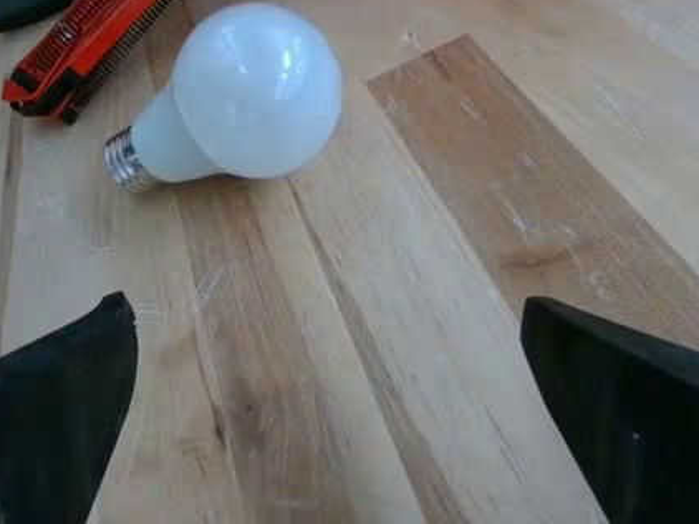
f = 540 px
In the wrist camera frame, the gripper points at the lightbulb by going up.
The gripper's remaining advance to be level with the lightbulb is 70 mm.
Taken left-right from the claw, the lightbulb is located 24 mm left.
